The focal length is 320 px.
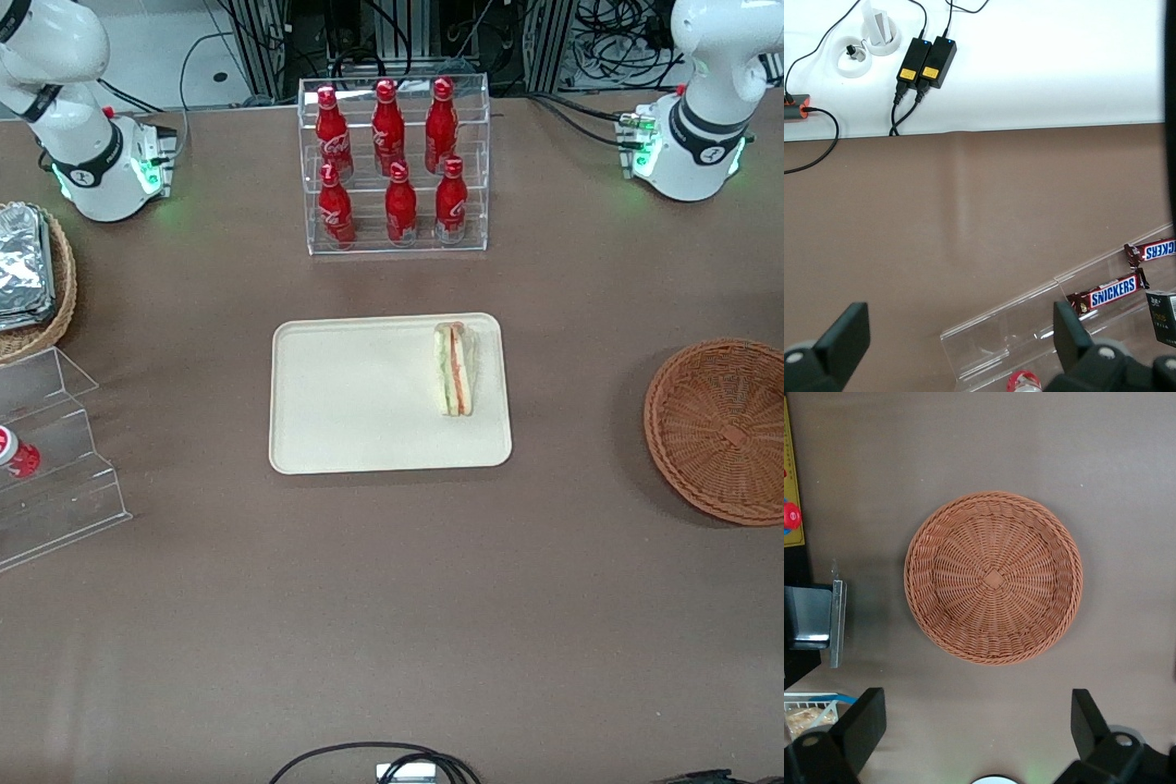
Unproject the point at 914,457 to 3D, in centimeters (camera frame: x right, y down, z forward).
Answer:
(-10.8, -21.8, 53.7)

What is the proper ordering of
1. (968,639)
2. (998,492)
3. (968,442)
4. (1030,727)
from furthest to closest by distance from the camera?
(1030,727) → (968,639) → (968,442) → (998,492)

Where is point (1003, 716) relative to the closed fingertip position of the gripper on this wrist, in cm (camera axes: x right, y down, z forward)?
(4.8, 21.1, 48.5)

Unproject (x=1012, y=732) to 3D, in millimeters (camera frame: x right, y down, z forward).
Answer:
(70, 303, 655)

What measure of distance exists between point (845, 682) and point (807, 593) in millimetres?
227

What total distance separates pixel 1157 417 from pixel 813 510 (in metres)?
0.59

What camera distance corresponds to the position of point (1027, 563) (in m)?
0.54

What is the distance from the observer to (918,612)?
54.9 cm

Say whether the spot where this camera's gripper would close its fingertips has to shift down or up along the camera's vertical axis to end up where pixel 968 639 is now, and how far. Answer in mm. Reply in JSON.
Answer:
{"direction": "down", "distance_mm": 40}

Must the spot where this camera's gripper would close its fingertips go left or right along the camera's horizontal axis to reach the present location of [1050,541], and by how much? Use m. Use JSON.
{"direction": "right", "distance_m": 0.116}

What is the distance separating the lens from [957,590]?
573 mm

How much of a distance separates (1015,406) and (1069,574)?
0.916 ft

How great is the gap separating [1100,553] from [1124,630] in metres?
0.15

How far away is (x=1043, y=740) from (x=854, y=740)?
620 millimetres

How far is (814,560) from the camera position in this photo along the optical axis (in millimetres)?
606

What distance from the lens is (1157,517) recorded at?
511 millimetres

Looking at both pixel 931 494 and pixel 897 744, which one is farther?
pixel 897 744

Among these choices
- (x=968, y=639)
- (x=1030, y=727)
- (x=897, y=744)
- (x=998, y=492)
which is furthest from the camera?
(x=897, y=744)

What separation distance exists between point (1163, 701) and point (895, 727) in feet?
1.82

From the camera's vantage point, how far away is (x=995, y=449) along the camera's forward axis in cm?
51.7

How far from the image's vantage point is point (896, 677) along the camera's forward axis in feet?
2.14

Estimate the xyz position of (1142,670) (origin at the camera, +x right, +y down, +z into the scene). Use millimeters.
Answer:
(313, 160, 585)

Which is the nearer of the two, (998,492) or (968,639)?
(998,492)

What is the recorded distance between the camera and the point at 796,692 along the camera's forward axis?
0.69 meters

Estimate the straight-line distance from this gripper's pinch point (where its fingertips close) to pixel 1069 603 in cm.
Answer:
38.0

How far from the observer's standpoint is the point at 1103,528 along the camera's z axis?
52.6 centimetres

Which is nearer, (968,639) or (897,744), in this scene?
(968,639)
